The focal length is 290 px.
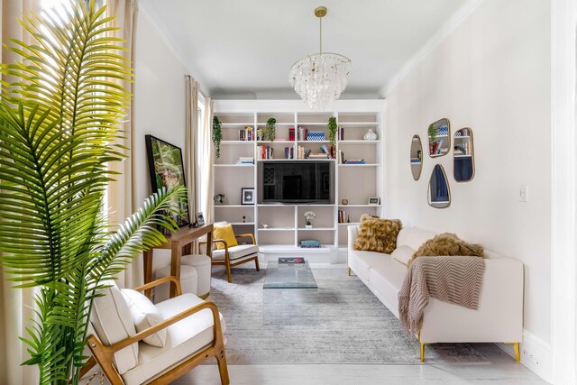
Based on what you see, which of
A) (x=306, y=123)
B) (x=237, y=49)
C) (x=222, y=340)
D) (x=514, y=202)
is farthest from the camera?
(x=306, y=123)

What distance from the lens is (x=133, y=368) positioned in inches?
58.2

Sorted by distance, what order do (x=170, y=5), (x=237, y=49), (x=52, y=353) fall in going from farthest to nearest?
(x=237, y=49), (x=170, y=5), (x=52, y=353)

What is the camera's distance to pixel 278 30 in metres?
3.13

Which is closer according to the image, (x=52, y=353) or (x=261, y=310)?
(x=52, y=353)

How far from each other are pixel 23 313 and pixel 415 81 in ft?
14.3

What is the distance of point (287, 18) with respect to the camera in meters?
2.90

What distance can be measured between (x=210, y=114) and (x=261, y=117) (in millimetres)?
949

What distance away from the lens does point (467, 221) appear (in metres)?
2.75

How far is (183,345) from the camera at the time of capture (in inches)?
65.8

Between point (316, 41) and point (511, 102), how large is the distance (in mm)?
2088

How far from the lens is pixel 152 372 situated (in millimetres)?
1543

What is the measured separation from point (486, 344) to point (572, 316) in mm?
774

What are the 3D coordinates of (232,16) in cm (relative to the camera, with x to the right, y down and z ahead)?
(-56, -176, 288)

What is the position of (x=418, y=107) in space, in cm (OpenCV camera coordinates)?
(170, -110, 374)

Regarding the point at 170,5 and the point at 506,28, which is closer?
the point at 506,28

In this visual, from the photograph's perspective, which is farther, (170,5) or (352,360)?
(170,5)

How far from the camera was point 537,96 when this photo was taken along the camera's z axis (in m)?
2.00

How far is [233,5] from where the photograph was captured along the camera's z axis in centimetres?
271

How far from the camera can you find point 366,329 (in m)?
2.61

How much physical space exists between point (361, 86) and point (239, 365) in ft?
14.6

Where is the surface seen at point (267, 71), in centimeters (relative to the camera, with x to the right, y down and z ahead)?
(-31, -179, 426)
